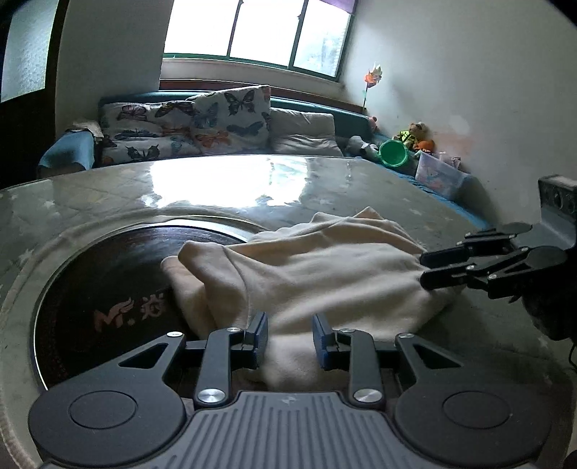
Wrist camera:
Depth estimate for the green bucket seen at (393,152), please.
2000 millimeters from the camera.
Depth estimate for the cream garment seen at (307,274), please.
210 millimeters from the camera.
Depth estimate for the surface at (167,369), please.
69 millimeters from the camera.
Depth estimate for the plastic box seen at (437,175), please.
1724 millimeters from the camera.
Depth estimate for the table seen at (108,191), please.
313 millimeters from the camera.
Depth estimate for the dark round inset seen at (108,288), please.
188 millimeters from the camera.
